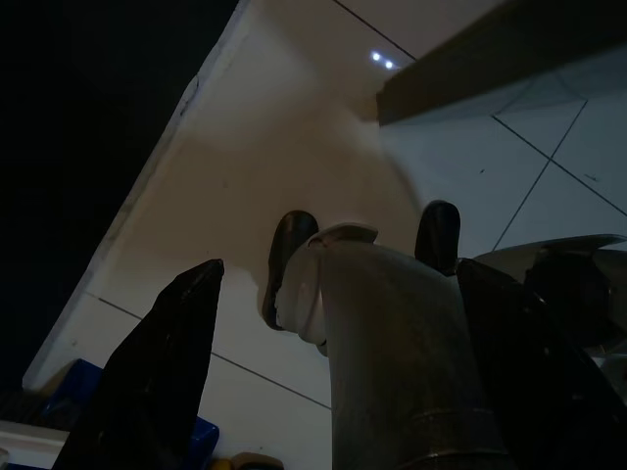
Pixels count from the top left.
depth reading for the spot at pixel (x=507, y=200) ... 666 mm
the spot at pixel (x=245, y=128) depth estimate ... 583 mm
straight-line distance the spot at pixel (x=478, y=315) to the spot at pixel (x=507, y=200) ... 637 mm
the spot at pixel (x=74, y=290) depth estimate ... 580 mm
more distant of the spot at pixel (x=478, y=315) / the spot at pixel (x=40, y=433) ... The spot at pixel (x=40, y=433)
